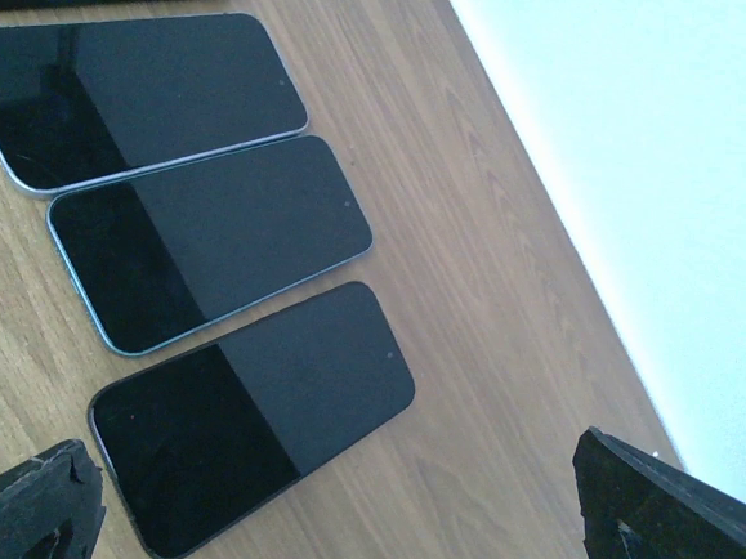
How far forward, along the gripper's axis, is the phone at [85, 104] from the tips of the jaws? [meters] The fingertips would come level with the phone at [85, 104] after a forward move of 0.150 m.
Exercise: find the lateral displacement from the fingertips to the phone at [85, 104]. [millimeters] With respect to the gripper tips, the lateral displacement of the phone at [85, 104] is 105 mm to the left.
